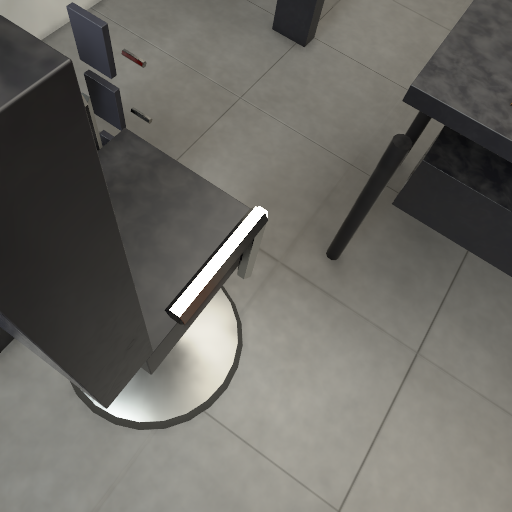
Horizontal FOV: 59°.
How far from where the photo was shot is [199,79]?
2110 millimetres

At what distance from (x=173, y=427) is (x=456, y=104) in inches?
47.23

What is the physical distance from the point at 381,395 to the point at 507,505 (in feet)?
1.65

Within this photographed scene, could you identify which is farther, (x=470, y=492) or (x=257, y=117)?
(x=257, y=117)

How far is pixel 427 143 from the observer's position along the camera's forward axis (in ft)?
6.94

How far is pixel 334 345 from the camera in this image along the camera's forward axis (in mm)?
1616

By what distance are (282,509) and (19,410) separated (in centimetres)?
85.5

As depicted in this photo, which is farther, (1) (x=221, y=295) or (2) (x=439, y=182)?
(1) (x=221, y=295)

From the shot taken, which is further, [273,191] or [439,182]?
[273,191]

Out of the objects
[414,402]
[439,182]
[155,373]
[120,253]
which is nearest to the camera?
[120,253]

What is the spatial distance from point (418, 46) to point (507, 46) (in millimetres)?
1447

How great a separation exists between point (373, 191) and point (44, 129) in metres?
1.20

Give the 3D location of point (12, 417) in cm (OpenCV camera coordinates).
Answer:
(-74.1, 49.1, 138.1)

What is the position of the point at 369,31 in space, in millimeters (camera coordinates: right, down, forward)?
(607, -1201, 2428)

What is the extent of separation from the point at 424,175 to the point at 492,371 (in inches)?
34.33

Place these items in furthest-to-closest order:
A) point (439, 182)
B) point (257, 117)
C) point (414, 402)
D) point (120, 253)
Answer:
point (257, 117) → point (414, 402) → point (439, 182) → point (120, 253)

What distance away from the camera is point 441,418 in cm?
154.8

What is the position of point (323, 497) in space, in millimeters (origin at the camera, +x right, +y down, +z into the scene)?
(207, 741, 1393)

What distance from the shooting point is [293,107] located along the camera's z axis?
2108 millimetres

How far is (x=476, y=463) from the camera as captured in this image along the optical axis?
58.92 inches

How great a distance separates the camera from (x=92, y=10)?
222.5cm

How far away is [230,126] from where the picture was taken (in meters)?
2.01

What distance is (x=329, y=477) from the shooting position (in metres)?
1.42
